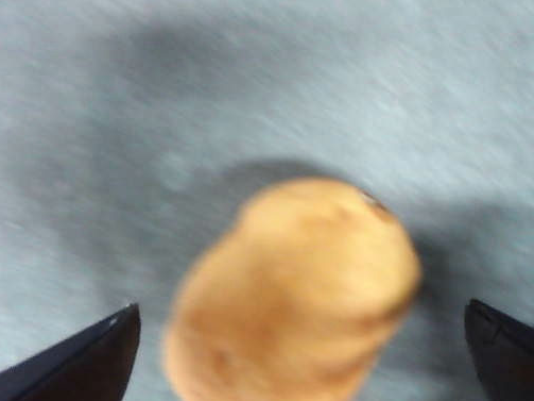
Relative to the jaws, the side-to-side position of the potato at (290, 315) is 4 mm to the left.
